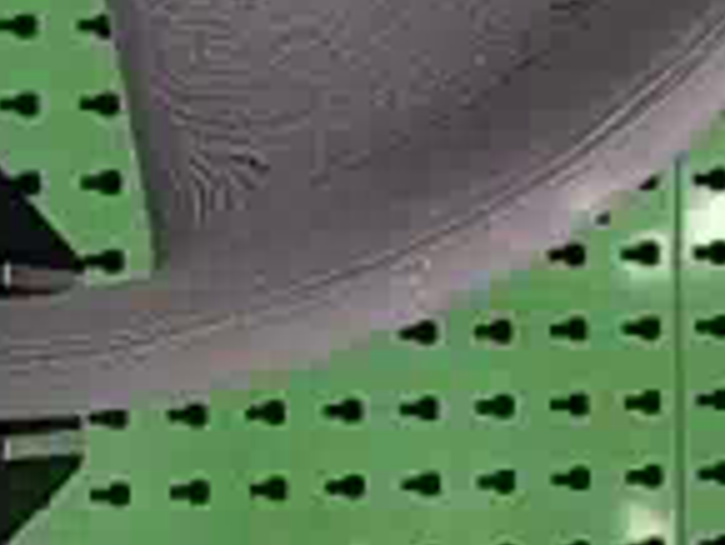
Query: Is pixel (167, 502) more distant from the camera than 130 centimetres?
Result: No.
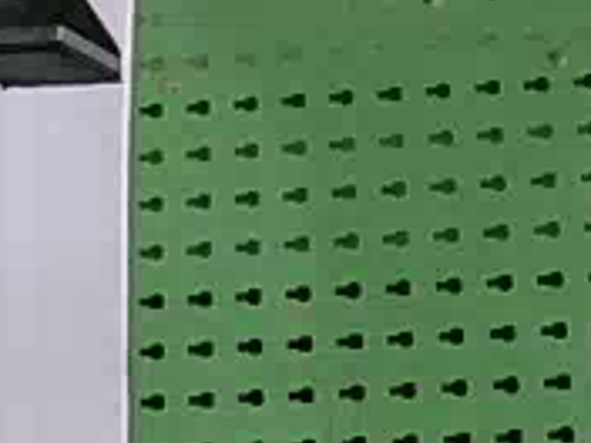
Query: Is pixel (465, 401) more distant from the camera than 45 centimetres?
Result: Yes.
